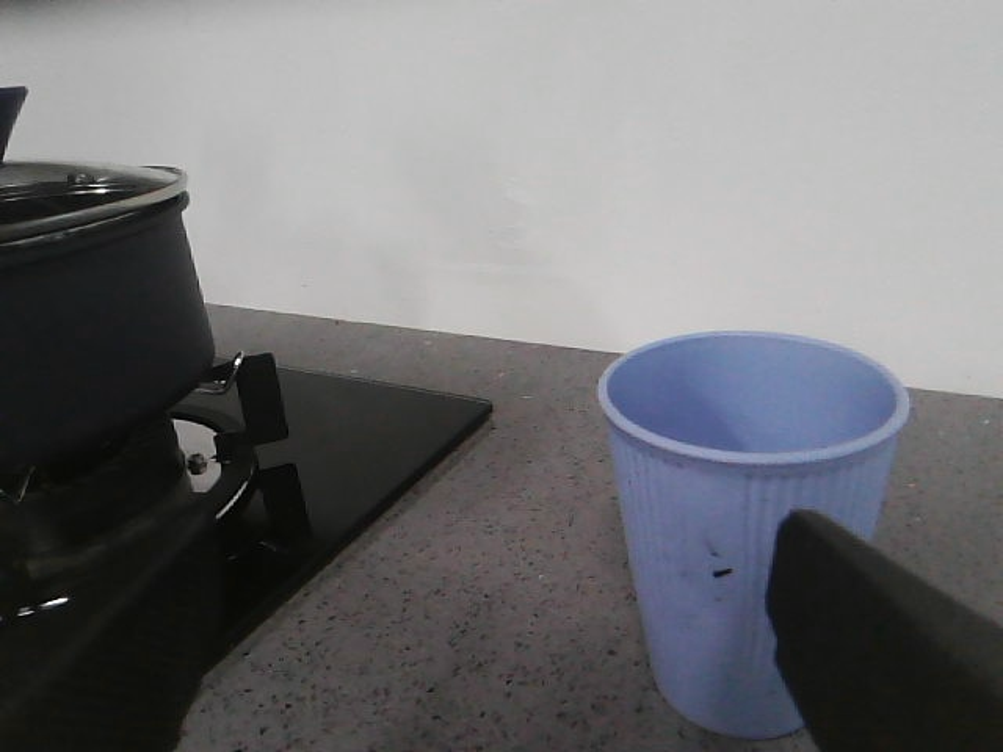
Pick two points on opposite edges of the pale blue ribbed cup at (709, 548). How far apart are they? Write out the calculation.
True span ≈ 12.2 cm
Endpoints: (666, 699), (772, 333)
Span in pixels = √((772 - 666)² + (699 - 333)²) = 381 px
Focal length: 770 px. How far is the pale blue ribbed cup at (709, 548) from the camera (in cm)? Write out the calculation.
Depth = focal length · true span / span in pixels = 770 · 12.2 / 381 = 24.7 cm
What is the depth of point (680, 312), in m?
0.487
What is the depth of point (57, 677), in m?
0.076
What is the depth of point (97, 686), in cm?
8.4
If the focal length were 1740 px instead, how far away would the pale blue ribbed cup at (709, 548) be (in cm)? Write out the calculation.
Depth = focal length · true span / span in pixels = 1740 · 12.2 / 381 = 55.7 cm
